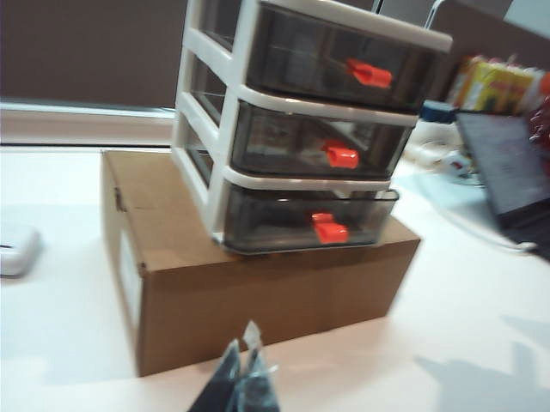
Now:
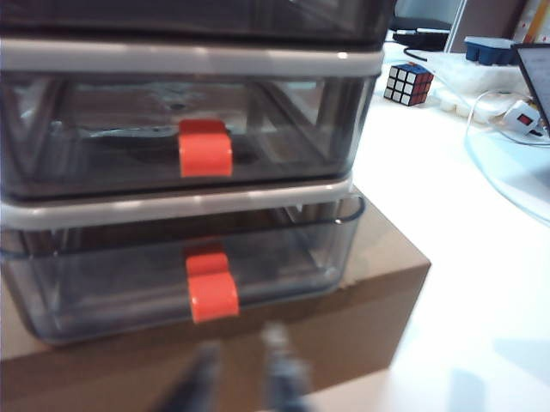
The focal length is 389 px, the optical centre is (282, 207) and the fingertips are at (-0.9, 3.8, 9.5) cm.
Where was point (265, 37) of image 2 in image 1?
[374, 104]
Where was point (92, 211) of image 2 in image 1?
[281, 182]
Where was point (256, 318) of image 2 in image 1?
[332, 258]
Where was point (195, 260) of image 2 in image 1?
[317, 215]
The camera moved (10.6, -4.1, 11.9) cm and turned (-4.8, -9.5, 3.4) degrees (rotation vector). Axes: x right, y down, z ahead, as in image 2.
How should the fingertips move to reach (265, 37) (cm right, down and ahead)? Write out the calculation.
Same point in image 1: (374, 104)
Lens distortion: small
With the camera's turn undone = (374, 104) rotated by (4.8, 9.5, -3.4) degrees = (441, 54)
Disparity in x = 441 - 265 = 176 px
Pixels from centre = 441 - 282 = 159 px
Depth = (focal length * move right - pixels from centre * move ahead) / disparity = (389 * 10.6 - 159 * 11.9) / 176 = (4123.4 - 1892.1) / 176 = 2231.3 / 176 = 12.7 cm
Right of the camera = (x - centre x) * depth / focal length = (265 - 282) * 12.7 / 389 = -0.6 cm
Down from the camera = (y - centre y) * depth / focal length = (37 - 207) * 12.7 / 389 = -5.6 cm
From the fingertips = (right, down, depth) - fingertips = (-0.6, -5.6, 12.7) - (-0.9, 3.8, 9.5) = (0.3, -9.4, 3.2) cm
If I closed now, would that point be between the fingertips? no
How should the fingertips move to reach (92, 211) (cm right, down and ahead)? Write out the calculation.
Same point in image 1: (281, 182)
Lens distortion: small
With the camera's turn undone = (281, 182) rotated by (4.8, 9.5, -3.4) degrees = (344, 147)
Disparity in x = 344 - 92 = 252 px
Pixels from centre = 344 - 282 = 62 px
Depth = (focal length * move right - pixels from centre * move ahead) / disparity = (389 * 10.6 - 62 * 11.9) / 252 = (4123.4 - 737.8) / 252 = 3385.6 / 252 = 13.4 cm
Right of the camera = (x - centre x) * depth / focal length = (92 - 282) * 13.4 / 389 = -6.5 cm
Down from the camera = (y - centre y) * depth / focal length = (211 - 207) * 13.4 / 389 = 0.1 cm
From the fingertips = (right, down, depth) - fingertips = (-6.5, 0.1, 13.4) - (-0.9, 3.8, 9.5) = (-5.6, -3.7, 3.9) cm
If I closed now, would that point be between the fingertips? no
